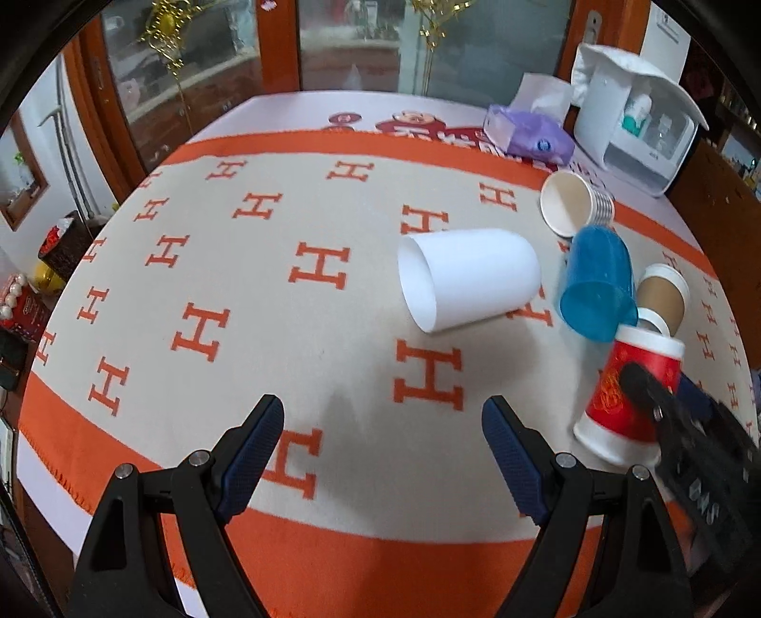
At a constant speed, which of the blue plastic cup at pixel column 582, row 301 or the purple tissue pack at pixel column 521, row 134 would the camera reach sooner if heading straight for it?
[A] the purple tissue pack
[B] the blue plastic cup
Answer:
B
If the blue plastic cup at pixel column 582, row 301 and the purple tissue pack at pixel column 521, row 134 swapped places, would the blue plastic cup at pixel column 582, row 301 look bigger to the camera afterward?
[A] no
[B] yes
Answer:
A
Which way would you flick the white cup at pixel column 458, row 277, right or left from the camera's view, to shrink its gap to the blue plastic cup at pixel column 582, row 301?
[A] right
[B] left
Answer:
A
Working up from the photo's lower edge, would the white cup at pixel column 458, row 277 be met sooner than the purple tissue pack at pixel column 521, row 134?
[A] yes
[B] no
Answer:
A
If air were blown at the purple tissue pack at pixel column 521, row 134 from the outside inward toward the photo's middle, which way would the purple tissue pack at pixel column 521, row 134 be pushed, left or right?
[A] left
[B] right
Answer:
A
